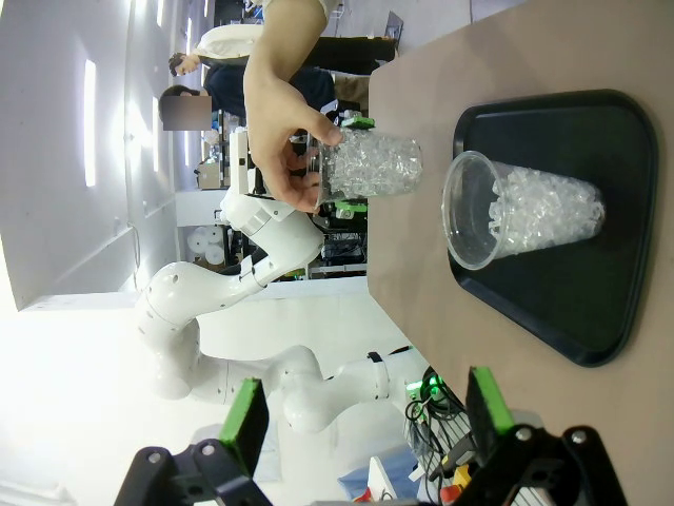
Relative to the camera, point x=93, y=104 sits at a depth of 2.74 m.
Point x=553, y=22 is at a depth of 0.31 m.
The extra depth of point x=131, y=95 over point x=40, y=432 is 1.89 m.
